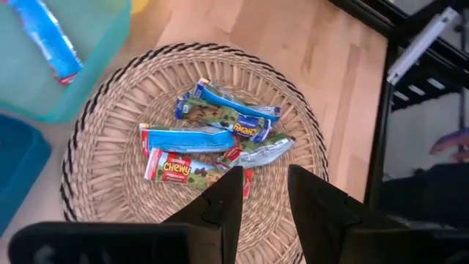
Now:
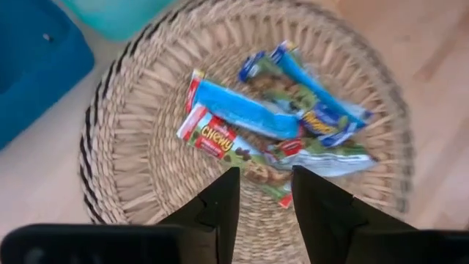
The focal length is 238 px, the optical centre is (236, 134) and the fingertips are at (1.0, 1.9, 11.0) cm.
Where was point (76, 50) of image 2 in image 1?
[39, 147]
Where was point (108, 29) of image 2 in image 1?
[60, 118]
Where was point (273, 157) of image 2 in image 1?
[223, 165]
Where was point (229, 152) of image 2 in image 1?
[190, 175]
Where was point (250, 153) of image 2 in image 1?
[206, 169]
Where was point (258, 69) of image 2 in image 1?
[188, 106]
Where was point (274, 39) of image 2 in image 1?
[191, 78]
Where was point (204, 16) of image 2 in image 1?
[131, 79]
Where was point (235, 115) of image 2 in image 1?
[185, 146]
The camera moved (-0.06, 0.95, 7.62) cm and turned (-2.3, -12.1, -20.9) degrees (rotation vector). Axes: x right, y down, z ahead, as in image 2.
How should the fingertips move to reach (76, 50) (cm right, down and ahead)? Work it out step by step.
Match in image 1: (39, 147)
Lens distortion: small
Without the rotation = (39, 147) rotated by (2.3, 12.1, 20.9) degrees = (119, 83)
Shift in x = 119 - 76 = 43 px
Pixels from centre = 119 - 236 = -117 px
Depth = (focal length * move right - pixels from centre * move ahead) / shift = (238 * (-0.06) - (-117) * 7.62) / 43 = (-14.28 - (-891.54)) / 43 = 877.26 / 43 = 20.4 cm
Right of the camera ≈ -13.9 cm
Down from the camera ≈ -7.3 cm
From the fingertips = (right, down, depth) - fingertips = (-13.9, -7.3, 20.4) - (1.0, 1.9, 11.0) = (-14.9, -9.2, 9.4) cm
Is that point where the fingertips would close? no
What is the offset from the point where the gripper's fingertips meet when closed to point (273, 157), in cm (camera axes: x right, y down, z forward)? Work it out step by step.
Match in image 1: (223, 165)
Lens distortion: small
Without the rotation = (223, 165) rotated by (2.3, 12.1, 20.9) degrees = (264, 158)
Shift in x = 264 - 273 = -9 px, too small to triangulate
Depth by eye ≈ 24.2 cm
Right of the camera = (x - centre x) * depth / focal length = (273 - 236) * 24.2 / 238 = 3.8 cm
Down from the camera = (y - centre y) * depth / focal length = (157 - 134) * 24.2 / 238 = 2.3 cm
From the fingertips = (right, down, depth) - fingertips = (3.8, 2.3, 24.2) - (1.0, 1.9, 11.0) = (2.8, 0.4, 13.2) cm
Is that point where the fingertips would close? no
